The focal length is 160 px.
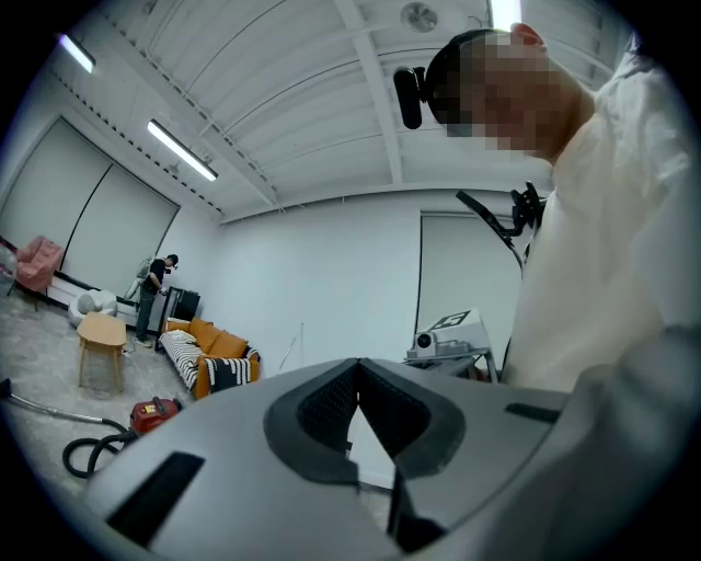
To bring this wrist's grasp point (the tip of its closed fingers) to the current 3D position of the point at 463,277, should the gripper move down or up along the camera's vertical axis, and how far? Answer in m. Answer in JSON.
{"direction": "up", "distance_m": 0.072}

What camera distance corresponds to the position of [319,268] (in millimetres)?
1871

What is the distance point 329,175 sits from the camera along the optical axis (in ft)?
6.38

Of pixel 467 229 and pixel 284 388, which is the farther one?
pixel 467 229

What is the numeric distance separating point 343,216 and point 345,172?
0.56 m

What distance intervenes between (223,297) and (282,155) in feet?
7.65

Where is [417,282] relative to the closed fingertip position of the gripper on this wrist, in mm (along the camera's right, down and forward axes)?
(583, -30, 1358)

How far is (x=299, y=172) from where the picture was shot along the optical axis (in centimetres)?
194.4

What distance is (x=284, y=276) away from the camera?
2.01m

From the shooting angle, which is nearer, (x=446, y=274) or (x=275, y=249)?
(x=446, y=274)

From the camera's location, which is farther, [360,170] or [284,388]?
[360,170]

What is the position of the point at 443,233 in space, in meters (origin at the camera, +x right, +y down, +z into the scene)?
(1.006, -0.515, 1.701)

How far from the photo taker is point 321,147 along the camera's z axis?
5.116 feet

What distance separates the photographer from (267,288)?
80.25 inches

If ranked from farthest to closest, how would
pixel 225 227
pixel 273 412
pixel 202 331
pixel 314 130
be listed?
pixel 225 227
pixel 202 331
pixel 314 130
pixel 273 412

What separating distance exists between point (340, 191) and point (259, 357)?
7.525 ft

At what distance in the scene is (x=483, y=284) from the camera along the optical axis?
54.83 inches

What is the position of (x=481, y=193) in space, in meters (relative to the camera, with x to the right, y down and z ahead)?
(1.465, -0.992, 1.497)

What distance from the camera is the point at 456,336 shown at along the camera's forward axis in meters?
0.18

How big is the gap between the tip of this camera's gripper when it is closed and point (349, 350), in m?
1.48

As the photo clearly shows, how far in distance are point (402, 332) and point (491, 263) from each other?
1.18m

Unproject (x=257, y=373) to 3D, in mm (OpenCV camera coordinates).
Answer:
(-1091, 1069, 1593)

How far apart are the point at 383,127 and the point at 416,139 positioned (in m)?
0.42

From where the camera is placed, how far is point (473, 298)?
54.57 inches

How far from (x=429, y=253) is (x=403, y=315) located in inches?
29.46

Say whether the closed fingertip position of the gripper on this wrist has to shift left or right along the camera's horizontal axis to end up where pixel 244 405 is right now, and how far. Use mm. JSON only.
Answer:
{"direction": "left", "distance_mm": 56}

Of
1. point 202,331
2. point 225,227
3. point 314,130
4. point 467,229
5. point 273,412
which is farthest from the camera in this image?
point 225,227
